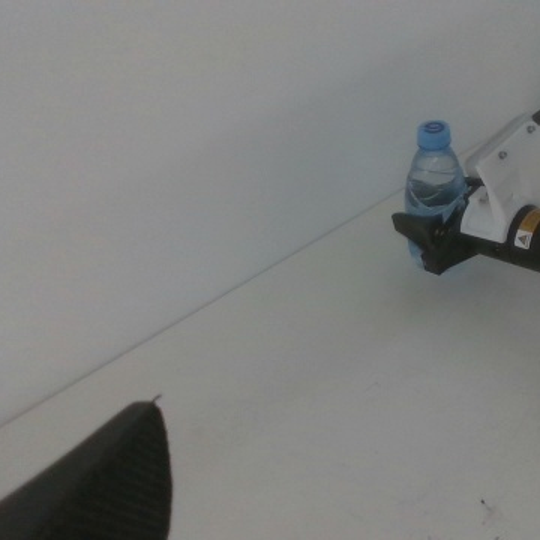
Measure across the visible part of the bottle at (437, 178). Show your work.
Real span ≈ 8.4 cm
Edges: (430, 215), (448, 128)
Span in the image = √((448 − 430)² + (215 − 128)²) = 89 px
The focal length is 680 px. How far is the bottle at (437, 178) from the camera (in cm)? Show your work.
Depth = focal length × real span / span in the image = 680 × 8.4 / 89 = 64.2 cm
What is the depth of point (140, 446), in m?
0.10
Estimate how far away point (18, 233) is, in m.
0.57
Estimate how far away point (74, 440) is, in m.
0.64
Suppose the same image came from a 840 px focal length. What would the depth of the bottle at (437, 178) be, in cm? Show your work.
Depth = focal length × real span / span in the image = 840 × 8.4 / 89 = 79.3 cm
